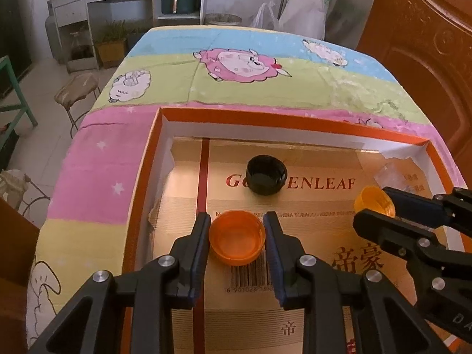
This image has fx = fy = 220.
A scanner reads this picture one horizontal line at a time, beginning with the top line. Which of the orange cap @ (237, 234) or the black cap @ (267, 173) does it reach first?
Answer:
the black cap
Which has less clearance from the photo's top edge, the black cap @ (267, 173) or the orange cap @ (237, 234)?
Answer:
the black cap
